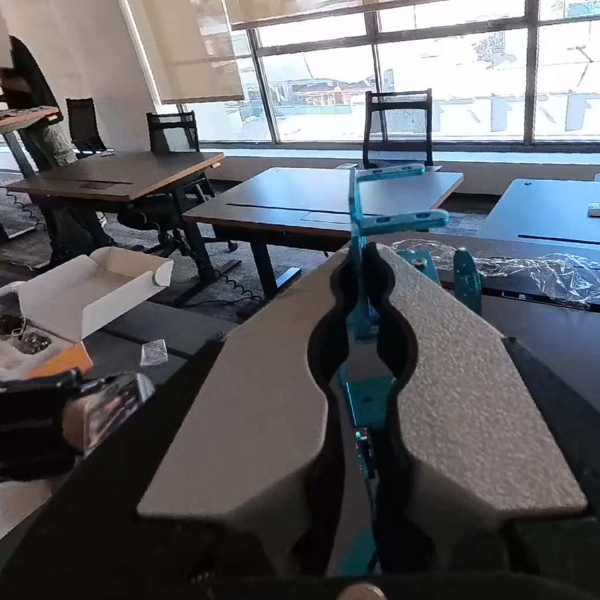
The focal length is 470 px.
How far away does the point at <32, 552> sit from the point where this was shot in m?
I'd say 0.07 meters.
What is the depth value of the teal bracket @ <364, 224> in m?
0.13 meters from the camera.
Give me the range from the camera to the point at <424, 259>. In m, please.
Close to 0.26 meters.
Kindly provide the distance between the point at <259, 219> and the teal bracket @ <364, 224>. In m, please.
My estimate is 2.09 meters.
